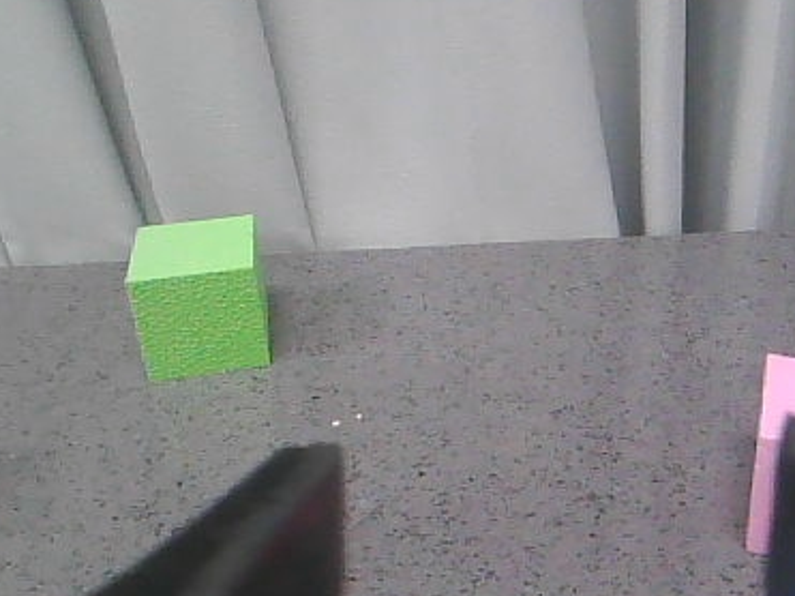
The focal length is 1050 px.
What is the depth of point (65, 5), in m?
0.590
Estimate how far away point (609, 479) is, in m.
0.474
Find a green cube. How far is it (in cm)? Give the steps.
Pixel: (198, 294)
Edge pixels: (186, 224), (209, 372)
Size in the image = √((209 − 186)² + (372 − 224)²) = 150 px
Actual size ≈ 8.0 cm
Distance from the camera = focal length × actual size / size in the image = 1050 × 8.0 / 150 = 56.0 cm
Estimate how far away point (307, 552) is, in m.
0.100
